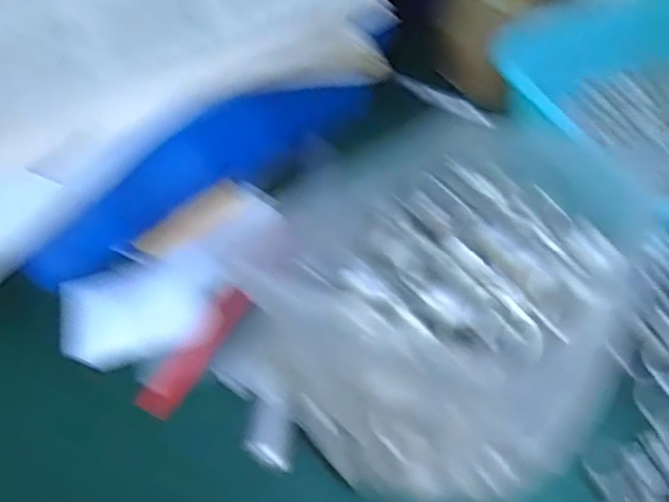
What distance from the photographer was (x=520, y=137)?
455 millimetres

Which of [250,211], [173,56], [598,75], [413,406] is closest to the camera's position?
[413,406]

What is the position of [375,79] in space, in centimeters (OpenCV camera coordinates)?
(2.6, -10.7, 39.4)

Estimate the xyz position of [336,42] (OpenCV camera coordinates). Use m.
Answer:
(0.001, -0.125, 0.379)

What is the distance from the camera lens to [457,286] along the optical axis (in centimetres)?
29.5

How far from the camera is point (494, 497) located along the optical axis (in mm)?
295

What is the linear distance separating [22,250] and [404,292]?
191mm

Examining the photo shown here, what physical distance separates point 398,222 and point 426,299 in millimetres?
43

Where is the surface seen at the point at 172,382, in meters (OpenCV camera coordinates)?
(-0.094, 0.077, 0.376)

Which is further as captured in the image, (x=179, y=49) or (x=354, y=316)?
(x=179, y=49)

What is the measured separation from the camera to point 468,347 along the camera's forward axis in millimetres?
283

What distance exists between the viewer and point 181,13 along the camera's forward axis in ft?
1.268

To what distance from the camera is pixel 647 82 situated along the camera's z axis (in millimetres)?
519

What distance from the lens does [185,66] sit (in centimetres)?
36.9

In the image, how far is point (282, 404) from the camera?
35.4cm

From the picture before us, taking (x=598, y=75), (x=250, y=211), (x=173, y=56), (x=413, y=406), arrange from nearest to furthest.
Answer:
1. (x=413, y=406)
2. (x=173, y=56)
3. (x=250, y=211)
4. (x=598, y=75)

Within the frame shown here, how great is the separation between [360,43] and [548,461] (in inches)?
10.20

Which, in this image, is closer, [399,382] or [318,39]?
[399,382]

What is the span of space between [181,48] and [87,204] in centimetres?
10.8

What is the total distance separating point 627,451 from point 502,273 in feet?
0.474

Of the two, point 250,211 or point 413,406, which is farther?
point 250,211

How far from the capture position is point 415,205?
0.326m

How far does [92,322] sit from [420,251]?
0.213 m
